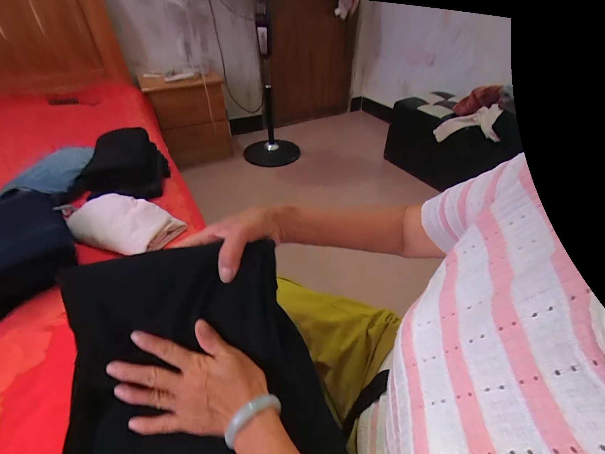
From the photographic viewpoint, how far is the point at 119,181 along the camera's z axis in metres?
0.774

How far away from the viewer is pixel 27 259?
0.512 m

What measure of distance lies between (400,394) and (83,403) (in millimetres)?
328

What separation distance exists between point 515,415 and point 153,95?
1974 mm

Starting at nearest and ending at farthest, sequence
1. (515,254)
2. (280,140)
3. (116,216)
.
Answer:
(515,254), (116,216), (280,140)

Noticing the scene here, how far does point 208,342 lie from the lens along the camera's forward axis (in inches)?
12.40

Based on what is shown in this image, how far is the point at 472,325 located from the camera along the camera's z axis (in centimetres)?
21.1

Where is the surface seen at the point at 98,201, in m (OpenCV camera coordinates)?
(-0.496, -0.062, 0.676)

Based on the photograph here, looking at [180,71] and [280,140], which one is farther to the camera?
[280,140]

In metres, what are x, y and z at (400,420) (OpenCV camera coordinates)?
(0.083, 0.164, 0.236)

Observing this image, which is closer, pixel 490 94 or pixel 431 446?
pixel 431 446

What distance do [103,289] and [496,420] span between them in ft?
1.181

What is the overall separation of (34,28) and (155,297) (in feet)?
6.363

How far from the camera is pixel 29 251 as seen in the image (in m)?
0.516

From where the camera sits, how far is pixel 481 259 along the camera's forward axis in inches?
9.66

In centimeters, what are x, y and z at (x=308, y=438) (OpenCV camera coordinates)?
(0.6, 24.0, 31.7)

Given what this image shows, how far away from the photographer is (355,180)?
76.99 inches

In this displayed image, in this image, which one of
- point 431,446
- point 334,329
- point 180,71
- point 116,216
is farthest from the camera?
point 180,71

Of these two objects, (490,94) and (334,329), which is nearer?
(334,329)

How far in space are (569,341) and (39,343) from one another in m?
0.655

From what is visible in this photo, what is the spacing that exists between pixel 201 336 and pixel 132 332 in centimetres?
7.9

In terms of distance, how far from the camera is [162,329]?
32.3 centimetres

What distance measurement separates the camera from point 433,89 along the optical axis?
184.8cm
